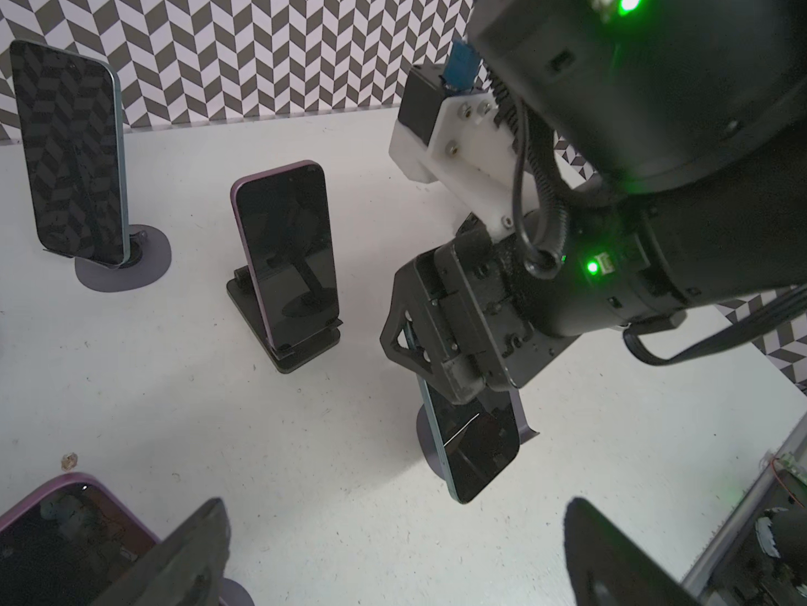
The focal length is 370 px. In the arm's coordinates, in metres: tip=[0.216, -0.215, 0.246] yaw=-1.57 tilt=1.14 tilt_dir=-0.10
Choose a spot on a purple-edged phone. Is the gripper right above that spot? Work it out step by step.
Purple-edged phone: pixel (49, 556)
Going straight down, the gripper lands at: (317, 584)
Error right in the image ≈ -0.107 m
Error up in the image ≈ -0.001 m
Image right, in the arm's axes = (cos(yaw), sin(yaw)) = (cos(-1.57), sin(-1.57)) = (0.001, -1.000)
Image up, in the arm's axes = (-sin(yaw), cos(yaw)) = (1.000, 0.001)
Move = error right · image right + error up · image up = -0.107 · (0.001, -1.000) + (-0.001) · (1.000, 0.001) = (-0.001, 0.107) m
Target = tip + move = (0.216, -0.215) + (-0.001, 0.107) = (0.215, -0.108) m
Length of the move = √((-0.001)² + 0.107²) = 0.107 m
Lined up (within 0.02 m)? 0.107 ≥ 0.02, so no
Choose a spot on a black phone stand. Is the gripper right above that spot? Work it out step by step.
Black phone stand: pixel (288, 359)
Going straight down, the gripper lands at: (317, 584)
Error right in the image ≈ -0.045 m
Error up in the image ≈ 0.162 m
Image right, in the arm's axes = (cos(yaw), sin(yaw)) = (cos(-1.57), sin(-1.57)) = (0.001, -1.000)
Image up, in the arm's axes = (-sin(yaw), cos(yaw)) = (1.000, 0.001)
Move = error right · image right + error up · image up = -0.045 · (0.001, -1.000) + 0.162 · (1.000, 0.001) = (0.162, 0.045) m
Target = tip + move = (0.216, -0.215) + (0.162, 0.045) = (0.378, -0.170) m
Length of the move = √(0.162² + 0.045²) = 0.168 m
Lined up (within 0.02 m)? 0.168 ≥ 0.02, so no
